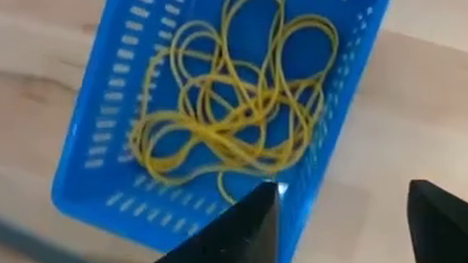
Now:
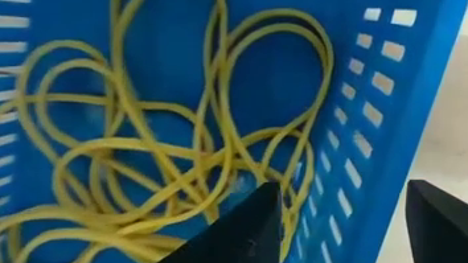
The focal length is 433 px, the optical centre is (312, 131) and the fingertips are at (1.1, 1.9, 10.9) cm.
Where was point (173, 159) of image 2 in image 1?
[247, 90]
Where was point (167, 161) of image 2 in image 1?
[243, 90]
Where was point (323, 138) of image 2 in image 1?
[329, 84]
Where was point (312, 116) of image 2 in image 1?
[324, 74]
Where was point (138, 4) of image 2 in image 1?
[238, 7]
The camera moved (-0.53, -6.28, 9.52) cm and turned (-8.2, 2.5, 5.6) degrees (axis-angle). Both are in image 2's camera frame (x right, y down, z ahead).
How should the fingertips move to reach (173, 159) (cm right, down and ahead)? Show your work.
In image 1: (247, 90)
Lens distortion: small
Corrected for the turn = (247, 90) rotated by (8.2, -2.5, -5.6) degrees = (219, 33)
Disparity in y = 33 − 159 = -126 px
Pixels from centre = 33 − 131 = -98 px
Depth = (focal length × move down − pixels from centre × move ahead) ÷ disparity = (433 × (-6.28) − (-98) × 9.52) ÷ (-126) = (-2719.24 − (-932.96)) ÷ (-126) = -1786.28 ÷ (-126) = 14.2 cm
Right of the camera = (x − centre x) × depth ÷ focal length = (173 − 312) × 14.2 ÷ 433 = -4.6 cm
Down from the camera = (y − centre y) × depth ÷ focal length = (159 − 131) × 14.2 ÷ 433 = 0.9 cm
From the fingertips = (right, down, depth) − fingertips = (-4.6, 0.9, 14.2) − (1.1, 1.9, 10.9) = (-5.7, -1.0, 3.3) cm
Between the fingers? no
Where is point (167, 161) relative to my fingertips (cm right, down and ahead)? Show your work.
In image 1: (243, 90)
Lens distortion: small
Corrected for the turn = (243, 90) rotated by (8.2, -2.5, -5.6) degrees = (215, 34)
Disparity in y = 34 − 161 = -127 px
Pixels from centre = 34 − 131 = -97 px
Depth = (focal length × move down − pixels from centre × move ahead) ÷ disparity = (433 × (-6.28) − (-97) × 9.52) ÷ (-127) = (-2719.24 − (-923.44)) ÷ (-127) = -1795.8 ÷ (-127) = 14.1 cm
Right of the camera = (x − centre x) × depth ÷ focal length = (167 − 312) × 14.1 ÷ 433 = -4.7 cm
Down from the camera = (y − centre y) × depth ÷ focal length = (161 − 131) × 14.1 ÷ 433 = 1.0 cm
From the fingertips = (right, down, depth) − fingertips = (-4.7, 1.0, 14.1) − (1.1, 1.9, 10.9) = (-5.8, -0.9, 3.2) cm
Between the fingers? no
